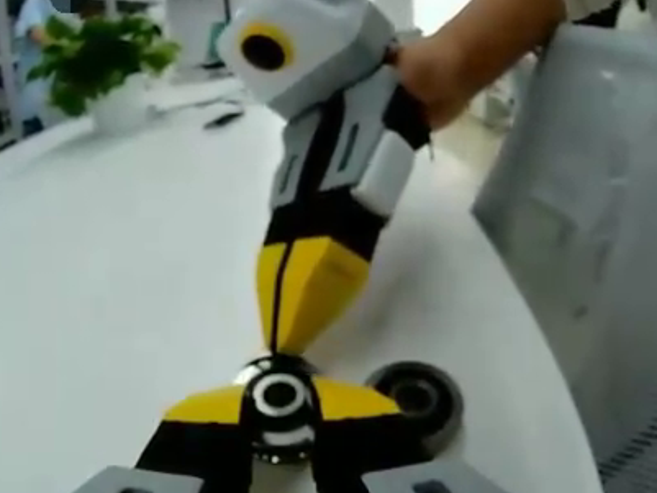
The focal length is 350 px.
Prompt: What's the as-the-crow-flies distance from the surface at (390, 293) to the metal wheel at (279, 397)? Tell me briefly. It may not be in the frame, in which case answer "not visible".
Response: Roughly 102 mm in a straight line.

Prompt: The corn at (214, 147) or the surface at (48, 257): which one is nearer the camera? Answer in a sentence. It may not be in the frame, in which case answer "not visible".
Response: not visible

